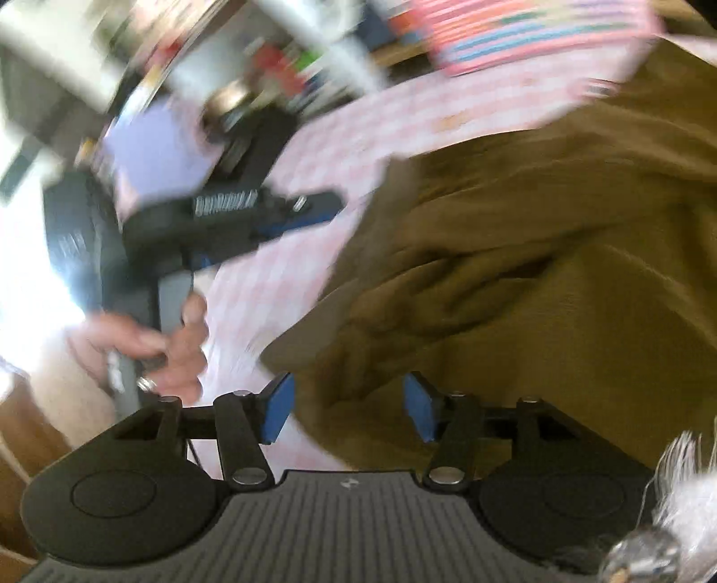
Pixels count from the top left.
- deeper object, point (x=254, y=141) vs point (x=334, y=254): point (x=254, y=141)
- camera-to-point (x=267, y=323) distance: 344 millimetres
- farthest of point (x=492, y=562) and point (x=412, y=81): point (x=412, y=81)
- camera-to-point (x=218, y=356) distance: 376 millimetres
